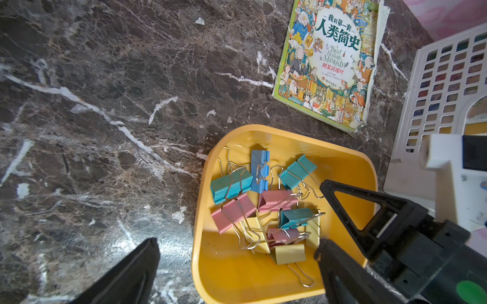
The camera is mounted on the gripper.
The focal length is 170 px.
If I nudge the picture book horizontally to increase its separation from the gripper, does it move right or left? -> right
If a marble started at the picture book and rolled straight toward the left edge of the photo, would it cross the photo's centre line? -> yes
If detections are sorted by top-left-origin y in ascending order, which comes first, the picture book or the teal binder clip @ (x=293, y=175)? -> the picture book
